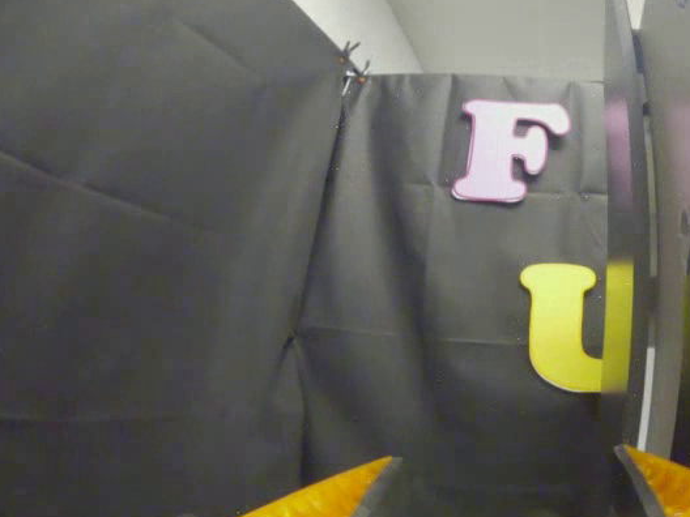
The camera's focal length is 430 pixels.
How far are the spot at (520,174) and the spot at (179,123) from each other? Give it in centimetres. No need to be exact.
Approximately 80 cm.
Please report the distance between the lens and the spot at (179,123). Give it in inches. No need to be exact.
I'd estimate 29 in.
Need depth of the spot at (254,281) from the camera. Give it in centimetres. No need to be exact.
About 92 cm.
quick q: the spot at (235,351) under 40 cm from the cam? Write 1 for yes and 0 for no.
0
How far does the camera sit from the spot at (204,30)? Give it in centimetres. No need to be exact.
75 cm from the camera.
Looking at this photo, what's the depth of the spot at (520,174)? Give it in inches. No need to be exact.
37 in or so.
